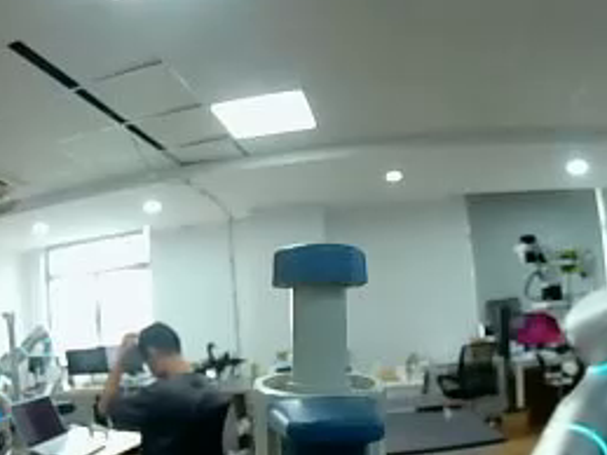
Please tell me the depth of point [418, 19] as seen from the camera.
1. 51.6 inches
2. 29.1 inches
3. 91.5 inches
3.
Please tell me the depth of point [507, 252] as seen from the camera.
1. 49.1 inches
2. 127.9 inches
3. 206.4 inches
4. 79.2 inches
3.
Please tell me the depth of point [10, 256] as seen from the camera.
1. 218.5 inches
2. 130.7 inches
1.
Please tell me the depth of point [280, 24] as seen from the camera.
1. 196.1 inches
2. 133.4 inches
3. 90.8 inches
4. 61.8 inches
3.
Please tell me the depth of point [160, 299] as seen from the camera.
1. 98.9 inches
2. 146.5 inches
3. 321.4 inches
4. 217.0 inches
4.
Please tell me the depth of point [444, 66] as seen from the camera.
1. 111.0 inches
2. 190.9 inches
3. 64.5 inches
1.
